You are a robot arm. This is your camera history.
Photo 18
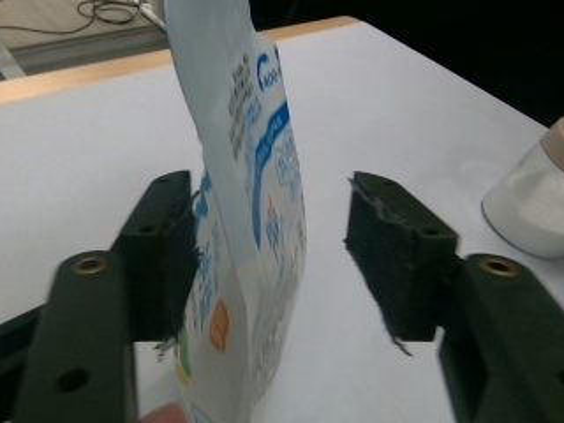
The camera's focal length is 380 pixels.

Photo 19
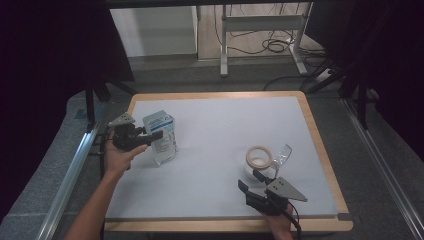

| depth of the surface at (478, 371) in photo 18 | 73 mm |
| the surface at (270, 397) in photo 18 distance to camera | 207 mm |
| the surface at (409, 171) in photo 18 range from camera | 383 mm |
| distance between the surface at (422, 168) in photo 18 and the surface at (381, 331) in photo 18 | 198 mm |
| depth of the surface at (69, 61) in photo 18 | 1448 mm |
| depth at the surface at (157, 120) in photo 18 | 333 mm |
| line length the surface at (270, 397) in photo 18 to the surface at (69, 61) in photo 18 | 1656 mm |
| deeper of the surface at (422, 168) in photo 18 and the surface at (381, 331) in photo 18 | the surface at (422, 168) in photo 18 |
